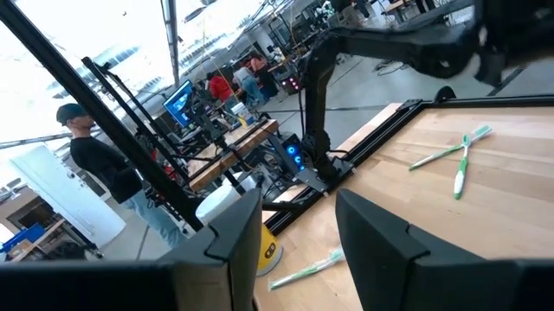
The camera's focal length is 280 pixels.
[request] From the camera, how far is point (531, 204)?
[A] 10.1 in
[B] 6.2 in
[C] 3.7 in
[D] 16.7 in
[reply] [D] 16.7 in
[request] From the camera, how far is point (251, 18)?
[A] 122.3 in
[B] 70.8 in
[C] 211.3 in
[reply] [C] 211.3 in
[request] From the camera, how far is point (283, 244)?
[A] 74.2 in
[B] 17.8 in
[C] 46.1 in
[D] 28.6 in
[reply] [D] 28.6 in
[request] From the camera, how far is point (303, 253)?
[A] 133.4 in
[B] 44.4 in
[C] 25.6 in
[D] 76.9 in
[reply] [C] 25.6 in
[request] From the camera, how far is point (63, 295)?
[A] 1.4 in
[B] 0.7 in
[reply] [A] 1.4 in
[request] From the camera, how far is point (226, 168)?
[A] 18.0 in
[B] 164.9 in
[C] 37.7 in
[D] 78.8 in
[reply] [D] 78.8 in
